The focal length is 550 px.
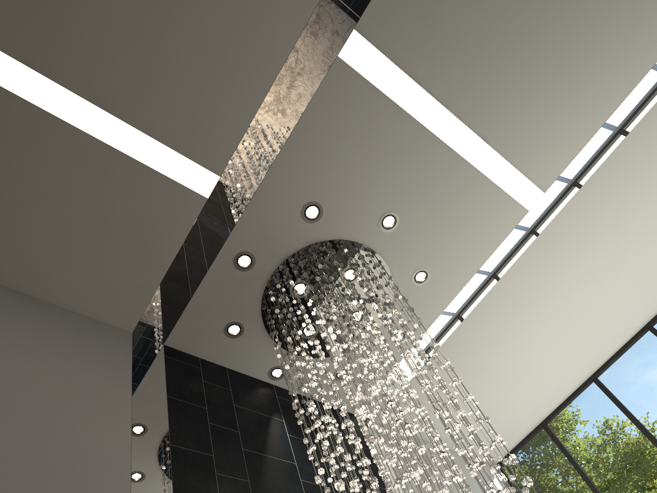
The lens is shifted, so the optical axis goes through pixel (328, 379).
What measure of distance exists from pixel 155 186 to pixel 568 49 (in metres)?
3.39

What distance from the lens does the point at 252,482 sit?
440 cm

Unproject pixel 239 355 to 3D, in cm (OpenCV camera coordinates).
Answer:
(-87, -24, 541)

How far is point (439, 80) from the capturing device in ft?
13.9

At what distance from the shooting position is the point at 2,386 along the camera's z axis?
3629mm

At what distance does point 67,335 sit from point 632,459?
602 cm

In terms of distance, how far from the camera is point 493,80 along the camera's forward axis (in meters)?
4.35

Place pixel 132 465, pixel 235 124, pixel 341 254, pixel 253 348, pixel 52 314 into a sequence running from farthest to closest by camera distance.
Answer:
pixel 253 348
pixel 341 254
pixel 52 314
pixel 235 124
pixel 132 465

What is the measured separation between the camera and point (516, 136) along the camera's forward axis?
4696mm

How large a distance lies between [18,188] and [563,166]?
14.8 ft

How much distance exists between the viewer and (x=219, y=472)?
14.0 ft

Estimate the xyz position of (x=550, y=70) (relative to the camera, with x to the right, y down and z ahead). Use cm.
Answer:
(177, -246, 441)

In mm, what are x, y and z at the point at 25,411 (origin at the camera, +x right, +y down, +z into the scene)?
(-1965, 209, 3586)

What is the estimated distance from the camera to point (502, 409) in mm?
7012

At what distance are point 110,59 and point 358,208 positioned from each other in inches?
83.4

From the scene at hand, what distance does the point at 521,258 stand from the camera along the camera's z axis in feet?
18.2

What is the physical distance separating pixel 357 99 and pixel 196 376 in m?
2.66

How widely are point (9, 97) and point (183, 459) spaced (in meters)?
2.68

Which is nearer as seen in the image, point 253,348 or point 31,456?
point 31,456

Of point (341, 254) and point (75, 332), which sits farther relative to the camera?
point (341, 254)

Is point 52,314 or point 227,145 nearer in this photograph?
point 227,145

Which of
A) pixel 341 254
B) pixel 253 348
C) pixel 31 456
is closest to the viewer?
pixel 31 456

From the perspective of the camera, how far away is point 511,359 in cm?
646
